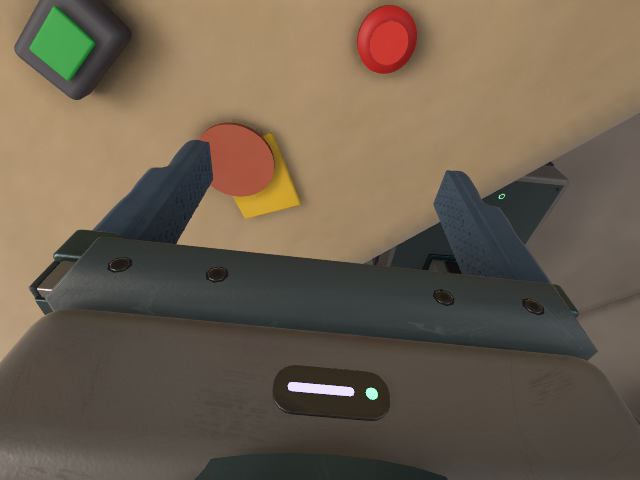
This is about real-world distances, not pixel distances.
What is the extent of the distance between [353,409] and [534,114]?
1.349ft

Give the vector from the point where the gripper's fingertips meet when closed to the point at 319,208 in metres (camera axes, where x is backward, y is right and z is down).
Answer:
(-0.274, -0.004, -0.010)

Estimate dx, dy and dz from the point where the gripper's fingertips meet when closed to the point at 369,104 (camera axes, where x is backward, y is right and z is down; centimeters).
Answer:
(-18.8, 4.9, -11.1)

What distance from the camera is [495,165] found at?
39.5 cm

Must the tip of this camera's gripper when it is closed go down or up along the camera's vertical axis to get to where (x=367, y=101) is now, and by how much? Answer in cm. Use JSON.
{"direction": "up", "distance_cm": 11.4}

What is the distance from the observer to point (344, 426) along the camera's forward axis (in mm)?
50

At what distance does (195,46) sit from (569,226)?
1528 millimetres

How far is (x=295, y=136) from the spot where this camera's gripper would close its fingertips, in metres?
0.23

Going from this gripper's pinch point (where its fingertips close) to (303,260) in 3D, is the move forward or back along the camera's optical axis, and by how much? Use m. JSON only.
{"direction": "back", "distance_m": 0.082}

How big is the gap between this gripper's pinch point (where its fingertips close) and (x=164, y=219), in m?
0.08

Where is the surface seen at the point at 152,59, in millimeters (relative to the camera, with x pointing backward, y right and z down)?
(-322, -163, -176)

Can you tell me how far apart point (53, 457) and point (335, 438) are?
38 mm

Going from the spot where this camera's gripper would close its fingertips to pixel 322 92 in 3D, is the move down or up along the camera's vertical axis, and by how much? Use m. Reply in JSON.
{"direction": "up", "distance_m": 0.120}

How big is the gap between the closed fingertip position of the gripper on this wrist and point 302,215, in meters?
0.28

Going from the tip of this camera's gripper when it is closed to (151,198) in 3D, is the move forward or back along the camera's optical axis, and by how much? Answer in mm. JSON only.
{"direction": "back", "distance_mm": 49}

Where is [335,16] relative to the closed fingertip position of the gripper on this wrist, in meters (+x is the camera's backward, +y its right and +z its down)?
(-0.138, 0.011, -0.170)

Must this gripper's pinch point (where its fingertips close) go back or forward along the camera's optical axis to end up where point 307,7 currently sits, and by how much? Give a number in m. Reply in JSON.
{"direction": "forward", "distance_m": 0.134}

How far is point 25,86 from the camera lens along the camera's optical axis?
33.8 cm

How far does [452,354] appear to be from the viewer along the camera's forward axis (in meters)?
0.06

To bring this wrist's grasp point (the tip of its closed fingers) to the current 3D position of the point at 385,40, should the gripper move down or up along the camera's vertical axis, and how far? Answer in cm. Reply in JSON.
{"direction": "up", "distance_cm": 14.5}
